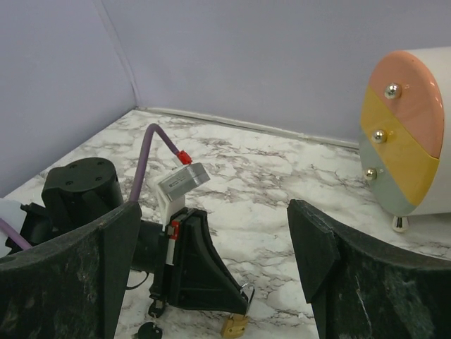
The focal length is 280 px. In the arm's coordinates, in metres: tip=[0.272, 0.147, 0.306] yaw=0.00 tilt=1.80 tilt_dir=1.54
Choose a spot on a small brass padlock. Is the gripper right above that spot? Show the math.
Small brass padlock: pixel (234, 328)
Where the gripper would land: below the picture
Error right in the picture ≈ -0.016 m
Error up in the picture ≈ 0.036 m
Picture right, in the arm's axes = (cos(yaw), sin(yaw)) = (cos(0.00), sin(0.00)) = (1.000, 0.000)
Picture up, in the arm's axes = (-sin(yaw), cos(yaw)) = (0.000, 1.000)
Move = error right × picture right + error up × picture up = -0.016 × (1.000, 0.000) + 0.036 × (0.000, 1.000) = (-0.016, 0.036) m
New position = tip + move = (0.272, 0.147) + (-0.016, 0.036) = (0.256, 0.183) m
Length of the move = √((-0.016)² + 0.036²) = 0.039 m
Lined up (within 0.02 m)? 0.039 ≥ 0.02, so no
